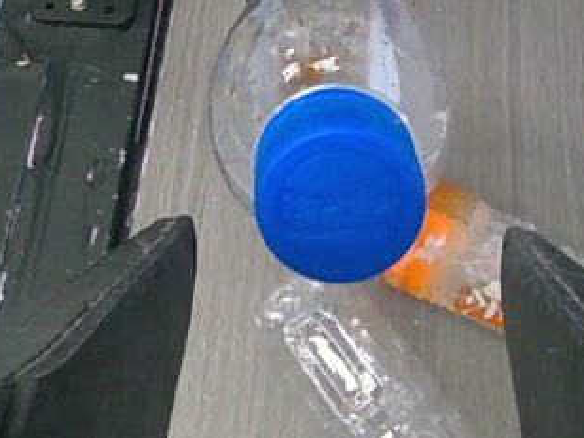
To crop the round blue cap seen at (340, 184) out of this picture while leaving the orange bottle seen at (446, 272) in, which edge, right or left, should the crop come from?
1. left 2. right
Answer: 1.
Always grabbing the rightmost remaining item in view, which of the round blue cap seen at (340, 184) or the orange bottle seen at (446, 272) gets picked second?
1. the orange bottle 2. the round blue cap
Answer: 2.
